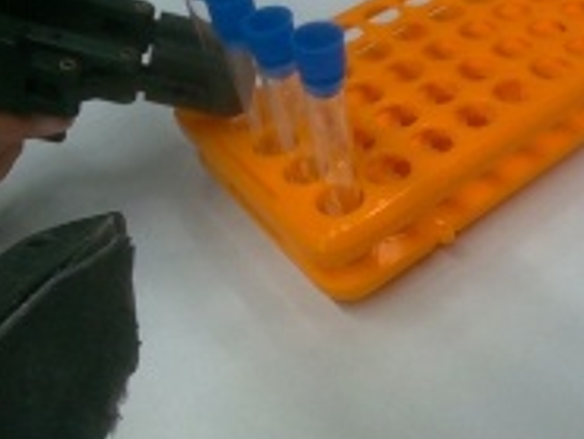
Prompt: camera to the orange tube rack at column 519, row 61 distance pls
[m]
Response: I'd say 0.286 metres.

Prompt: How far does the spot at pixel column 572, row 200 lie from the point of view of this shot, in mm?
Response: About 289 millimetres.

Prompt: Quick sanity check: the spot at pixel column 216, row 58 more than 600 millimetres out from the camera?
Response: No.

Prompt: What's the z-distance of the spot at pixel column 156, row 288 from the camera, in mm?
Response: It's roughly 307 millimetres from the lens.

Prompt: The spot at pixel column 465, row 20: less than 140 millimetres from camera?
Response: No.

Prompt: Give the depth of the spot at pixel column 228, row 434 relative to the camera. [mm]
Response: 251 millimetres.

